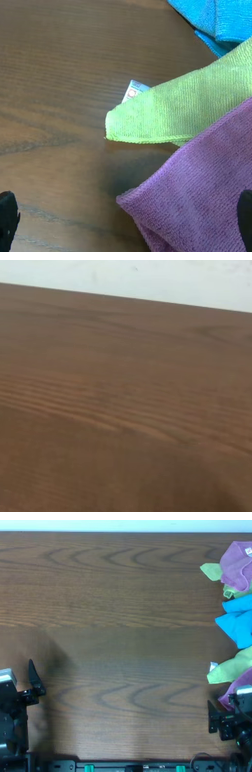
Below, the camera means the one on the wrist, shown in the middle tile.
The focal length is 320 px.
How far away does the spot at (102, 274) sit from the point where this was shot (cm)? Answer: 65.7 cm
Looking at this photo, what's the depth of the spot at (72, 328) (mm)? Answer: 522 mm
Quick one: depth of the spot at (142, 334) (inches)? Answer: 20.0 in
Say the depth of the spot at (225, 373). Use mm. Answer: 423 mm
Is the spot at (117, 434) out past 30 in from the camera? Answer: nope
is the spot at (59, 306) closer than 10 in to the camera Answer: nope
